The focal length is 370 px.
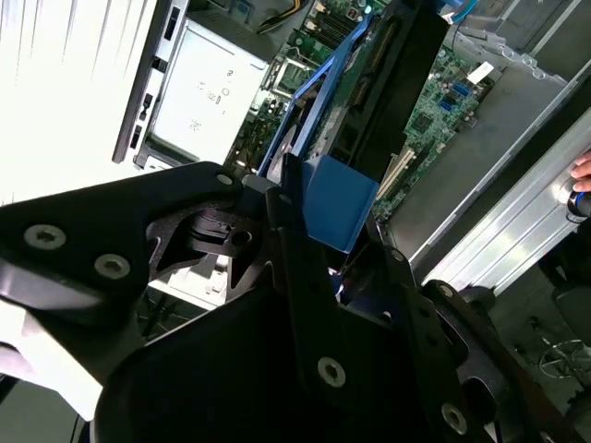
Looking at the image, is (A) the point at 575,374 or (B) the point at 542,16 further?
(A) the point at 575,374

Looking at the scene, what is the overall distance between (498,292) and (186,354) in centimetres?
70.4

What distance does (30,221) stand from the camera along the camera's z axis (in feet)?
0.220

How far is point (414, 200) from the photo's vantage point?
0.509 metres

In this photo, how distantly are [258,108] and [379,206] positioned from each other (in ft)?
0.745

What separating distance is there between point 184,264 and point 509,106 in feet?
1.410

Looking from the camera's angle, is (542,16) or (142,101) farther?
(542,16)

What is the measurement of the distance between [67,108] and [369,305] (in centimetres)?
56.8

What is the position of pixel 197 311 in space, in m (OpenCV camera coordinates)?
(-0.495, 0.466, 1.855)

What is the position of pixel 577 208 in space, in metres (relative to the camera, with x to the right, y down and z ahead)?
(0.407, -0.017, 0.519)

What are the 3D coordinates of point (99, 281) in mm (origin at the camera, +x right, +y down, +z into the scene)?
(-34, 11, 64)

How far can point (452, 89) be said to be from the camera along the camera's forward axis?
457mm

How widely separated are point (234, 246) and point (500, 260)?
62.5cm

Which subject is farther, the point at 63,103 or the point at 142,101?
the point at 63,103

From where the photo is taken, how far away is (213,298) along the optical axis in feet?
2.296

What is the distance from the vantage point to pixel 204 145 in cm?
36.7

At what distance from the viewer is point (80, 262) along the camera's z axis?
65mm

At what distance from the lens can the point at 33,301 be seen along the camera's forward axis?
63 mm

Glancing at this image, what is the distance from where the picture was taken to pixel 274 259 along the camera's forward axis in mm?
91

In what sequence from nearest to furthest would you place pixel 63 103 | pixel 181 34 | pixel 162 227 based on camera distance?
1. pixel 162 227
2. pixel 181 34
3. pixel 63 103

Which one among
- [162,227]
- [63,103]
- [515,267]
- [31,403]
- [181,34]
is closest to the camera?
[162,227]

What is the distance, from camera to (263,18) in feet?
1.429

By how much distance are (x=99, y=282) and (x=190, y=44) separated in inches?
12.11
